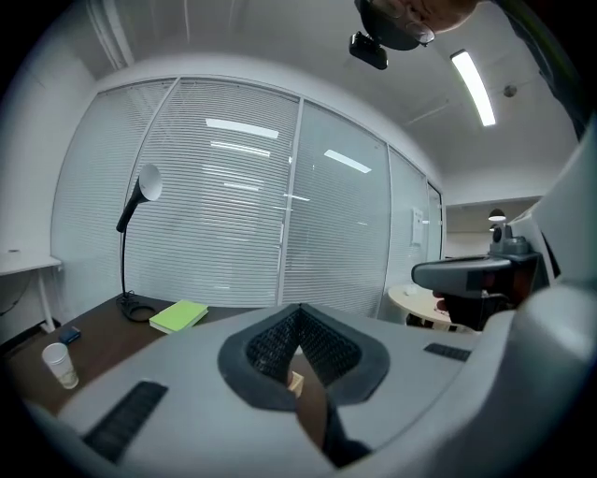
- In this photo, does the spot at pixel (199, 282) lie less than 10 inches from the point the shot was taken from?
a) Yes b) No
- b
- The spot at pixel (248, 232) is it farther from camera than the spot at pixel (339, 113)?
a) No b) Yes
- a
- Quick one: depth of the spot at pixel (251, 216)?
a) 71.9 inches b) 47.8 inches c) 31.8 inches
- c
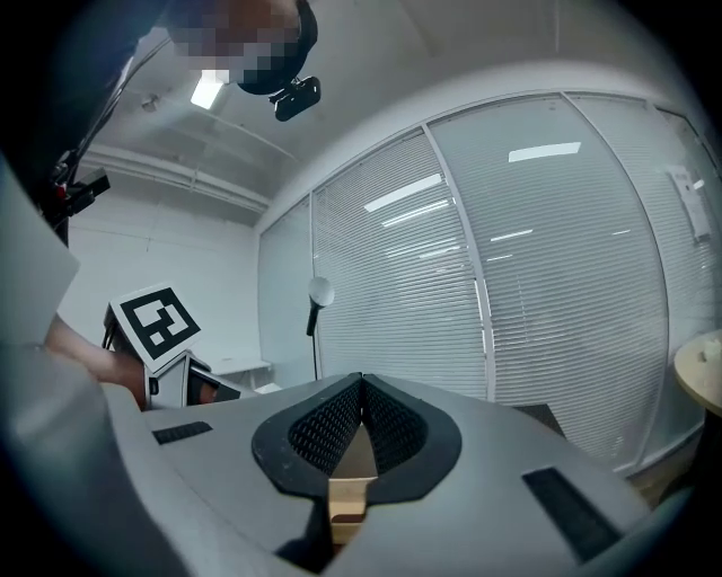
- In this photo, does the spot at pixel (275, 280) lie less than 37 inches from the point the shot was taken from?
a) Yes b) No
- b
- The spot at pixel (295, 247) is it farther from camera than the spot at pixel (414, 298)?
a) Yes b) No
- a
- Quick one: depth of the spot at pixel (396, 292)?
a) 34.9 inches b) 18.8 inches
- a
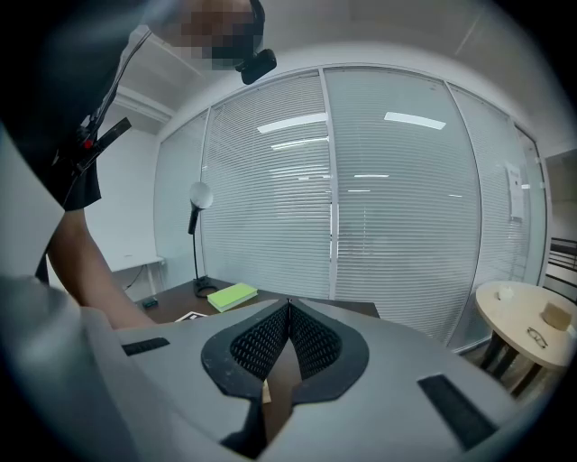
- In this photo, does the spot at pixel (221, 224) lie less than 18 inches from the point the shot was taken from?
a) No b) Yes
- a
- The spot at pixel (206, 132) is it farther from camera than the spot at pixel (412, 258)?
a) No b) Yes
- b
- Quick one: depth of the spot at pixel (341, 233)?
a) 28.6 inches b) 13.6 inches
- a
